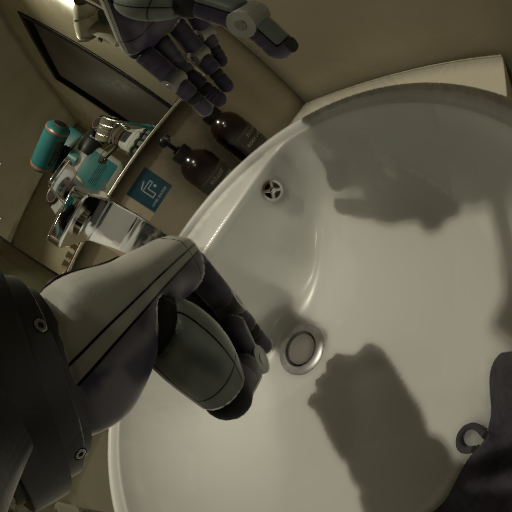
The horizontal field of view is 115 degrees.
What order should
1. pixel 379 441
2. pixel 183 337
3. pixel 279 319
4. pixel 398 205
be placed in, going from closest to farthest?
pixel 183 337 → pixel 379 441 → pixel 398 205 → pixel 279 319

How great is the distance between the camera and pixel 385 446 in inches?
5.33

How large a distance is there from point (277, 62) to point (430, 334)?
20.53 inches

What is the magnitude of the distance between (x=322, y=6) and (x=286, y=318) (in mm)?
452

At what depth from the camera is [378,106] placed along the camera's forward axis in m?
0.165

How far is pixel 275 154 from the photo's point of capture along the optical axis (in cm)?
27.1

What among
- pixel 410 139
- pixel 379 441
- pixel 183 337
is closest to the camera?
pixel 183 337

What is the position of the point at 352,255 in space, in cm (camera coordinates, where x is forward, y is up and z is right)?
(26.4, 0.1, 10.5)

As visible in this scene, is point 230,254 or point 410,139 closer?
point 410,139

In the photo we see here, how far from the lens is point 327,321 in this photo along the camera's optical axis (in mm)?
263

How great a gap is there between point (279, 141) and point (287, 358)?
24.9 cm

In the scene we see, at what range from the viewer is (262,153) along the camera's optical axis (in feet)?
0.937

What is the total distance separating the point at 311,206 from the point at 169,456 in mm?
346

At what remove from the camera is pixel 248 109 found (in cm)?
43.8

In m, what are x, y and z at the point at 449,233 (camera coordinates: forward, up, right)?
(0.158, 0.018, 0.151)

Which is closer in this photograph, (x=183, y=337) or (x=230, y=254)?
(x=183, y=337)

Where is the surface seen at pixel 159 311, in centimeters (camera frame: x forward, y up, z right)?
(7.6, -1.8, -3.1)

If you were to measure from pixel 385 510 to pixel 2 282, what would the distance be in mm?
221

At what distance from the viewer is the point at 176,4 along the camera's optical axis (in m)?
0.078

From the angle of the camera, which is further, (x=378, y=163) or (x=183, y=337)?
(x=378, y=163)

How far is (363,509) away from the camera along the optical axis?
4.05 inches

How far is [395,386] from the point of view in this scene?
0.538 ft

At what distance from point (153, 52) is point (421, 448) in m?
0.340
